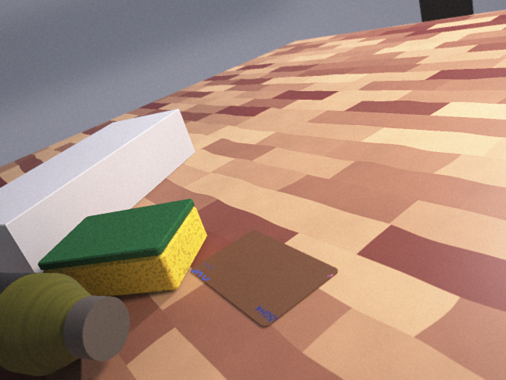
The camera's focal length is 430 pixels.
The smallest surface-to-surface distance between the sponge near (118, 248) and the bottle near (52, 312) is 1.5 centimetres.
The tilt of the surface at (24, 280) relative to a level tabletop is 9 deg.
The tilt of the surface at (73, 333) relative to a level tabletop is 56 deg.
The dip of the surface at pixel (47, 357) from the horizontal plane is 81 deg.
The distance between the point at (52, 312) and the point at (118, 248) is 6.5 centimetres.
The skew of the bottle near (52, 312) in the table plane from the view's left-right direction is 23 deg.
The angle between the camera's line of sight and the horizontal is 24 deg.
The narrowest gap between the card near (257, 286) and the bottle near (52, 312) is 5.3 centimetres.
